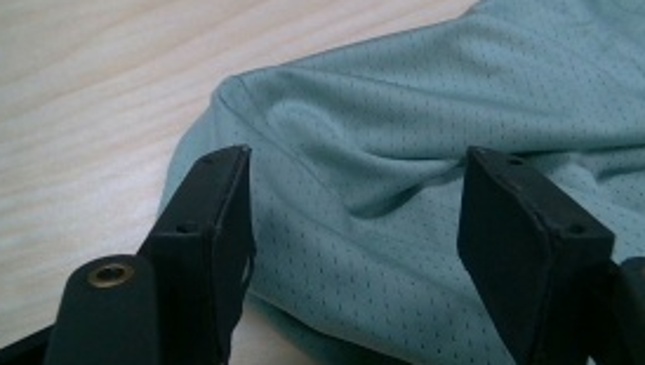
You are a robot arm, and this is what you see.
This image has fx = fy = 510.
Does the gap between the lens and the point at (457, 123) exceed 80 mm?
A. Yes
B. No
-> A
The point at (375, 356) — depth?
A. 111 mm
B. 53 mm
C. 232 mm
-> A
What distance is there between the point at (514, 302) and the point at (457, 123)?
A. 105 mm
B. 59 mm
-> B
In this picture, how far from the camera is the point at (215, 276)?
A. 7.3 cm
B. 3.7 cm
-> A
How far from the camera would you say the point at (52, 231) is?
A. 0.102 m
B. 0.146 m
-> B
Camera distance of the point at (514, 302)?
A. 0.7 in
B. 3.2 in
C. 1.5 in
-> B
